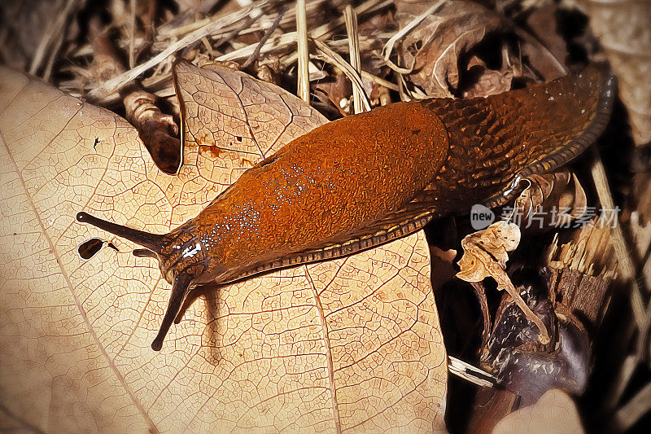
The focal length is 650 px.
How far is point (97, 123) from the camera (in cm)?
10.6
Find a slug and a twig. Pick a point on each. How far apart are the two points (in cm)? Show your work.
Slug: pixel (373, 181), depth ~ 10.5 cm
Twig: pixel (619, 241), depth ~ 12.3 cm
Difference in the image plane ~ 4.9 cm
Depth difference = 12.3 - 10.5 = 1.8 cm
Straight-line distance = sqrt(difference in the image plane**2 + depth difference**2) = sqrt(4.9**2 + 1.8**2) = 5.2 cm
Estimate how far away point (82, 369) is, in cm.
10.0
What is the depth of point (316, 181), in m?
0.102
